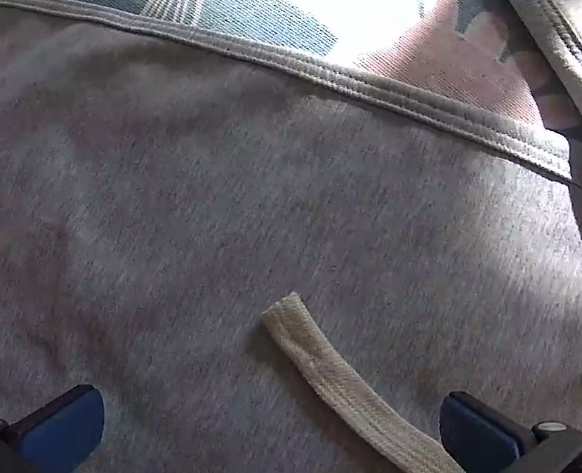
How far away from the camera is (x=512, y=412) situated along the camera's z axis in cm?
18.5

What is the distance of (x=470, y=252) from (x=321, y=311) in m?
0.066

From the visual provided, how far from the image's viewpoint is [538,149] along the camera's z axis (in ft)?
0.711

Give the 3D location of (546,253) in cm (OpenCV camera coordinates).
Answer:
(10.8, 0.6, 20.4)

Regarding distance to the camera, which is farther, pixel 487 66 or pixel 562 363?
pixel 487 66

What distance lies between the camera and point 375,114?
23.0 centimetres

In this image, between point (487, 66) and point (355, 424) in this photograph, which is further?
point (487, 66)

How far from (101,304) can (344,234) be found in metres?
0.106

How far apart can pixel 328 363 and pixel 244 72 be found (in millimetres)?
140

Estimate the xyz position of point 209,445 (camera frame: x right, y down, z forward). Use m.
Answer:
(-0.032, 0.081, 0.192)

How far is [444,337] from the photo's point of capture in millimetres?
198

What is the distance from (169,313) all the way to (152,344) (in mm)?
15

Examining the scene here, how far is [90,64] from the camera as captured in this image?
0.251 meters

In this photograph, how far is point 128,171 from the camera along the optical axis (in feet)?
0.758

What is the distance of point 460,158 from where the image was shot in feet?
0.721

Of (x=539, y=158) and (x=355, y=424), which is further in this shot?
(x=539, y=158)

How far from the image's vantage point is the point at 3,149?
240 millimetres

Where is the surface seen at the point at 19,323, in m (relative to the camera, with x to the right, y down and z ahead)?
(-0.123, 0.038, 0.212)

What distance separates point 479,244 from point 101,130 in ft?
0.595

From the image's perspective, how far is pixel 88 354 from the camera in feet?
0.676

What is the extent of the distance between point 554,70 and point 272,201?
15.2 centimetres
